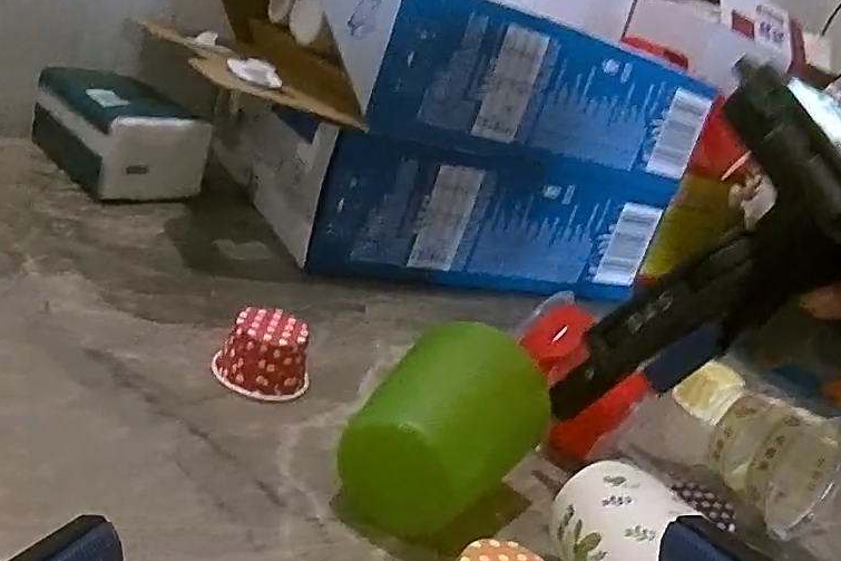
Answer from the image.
To increase the gap between the white paper cup at (x=614, y=510) and the green cup at (x=459, y=409) by moving only the white paper cup at (x=614, y=510), do I sweep it right or left in the image? Answer: Right.
Ranking the objects by how close they appear to the image's bottom edge, closest first, does the green cup at (x=459, y=409) rank above the white paper cup at (x=614, y=510)? Answer: No.
If you kept only the pixel columns with index below width / 2, would the white paper cup at (x=614, y=510) still be visible? Answer: No.
